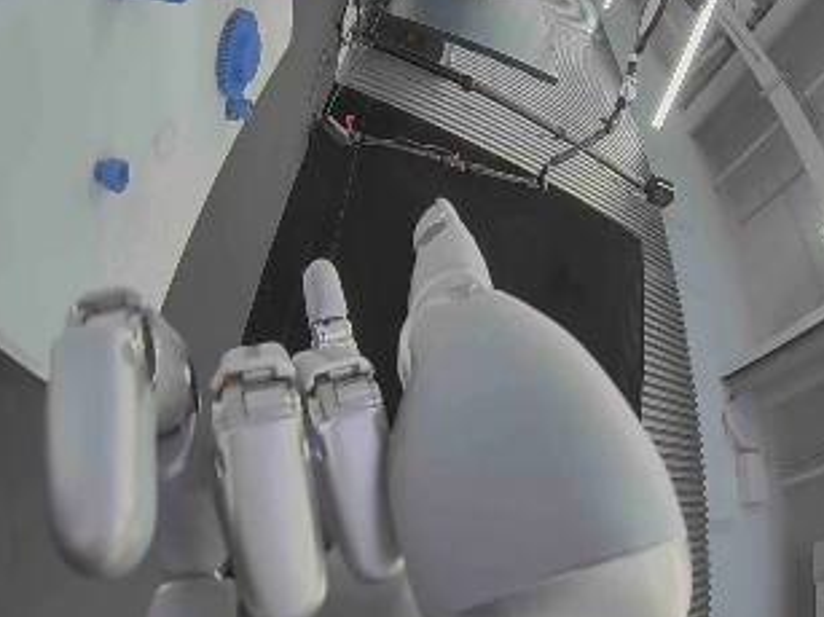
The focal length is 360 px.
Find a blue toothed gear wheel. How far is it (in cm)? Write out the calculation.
Pixel: (237, 44)
Endpoints: (237, 9), (237, 100)
Apparent size = 100 - 9 = 91 px
Physical size ≈ 6.2 cm
Distance = focal length · physical size / apparent size = 360 · 6.2 / 91 = 24.5 cm
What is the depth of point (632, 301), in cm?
124.5
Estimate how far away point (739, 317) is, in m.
1.96
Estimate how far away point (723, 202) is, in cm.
237.9
